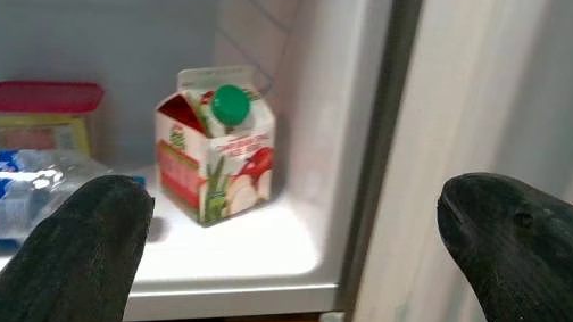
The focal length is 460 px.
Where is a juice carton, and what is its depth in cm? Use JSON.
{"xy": [216, 126], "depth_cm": 31.8}
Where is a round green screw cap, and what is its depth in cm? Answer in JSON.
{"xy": [231, 104], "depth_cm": 32.4}
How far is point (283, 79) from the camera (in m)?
0.386
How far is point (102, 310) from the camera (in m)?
0.072
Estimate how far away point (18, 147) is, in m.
0.372
